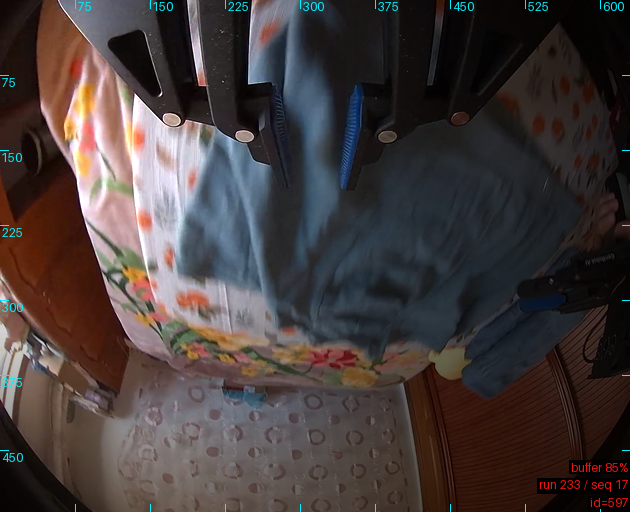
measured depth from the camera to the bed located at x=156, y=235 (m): 0.186
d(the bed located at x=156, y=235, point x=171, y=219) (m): 0.029
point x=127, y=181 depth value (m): 0.414
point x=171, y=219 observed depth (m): 0.175
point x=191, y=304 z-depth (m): 0.249
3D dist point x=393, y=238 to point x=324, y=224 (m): 0.061
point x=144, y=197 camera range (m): 0.161
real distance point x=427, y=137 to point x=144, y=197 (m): 0.216
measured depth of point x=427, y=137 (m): 0.144
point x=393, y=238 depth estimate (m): 0.193
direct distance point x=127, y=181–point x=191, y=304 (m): 0.379
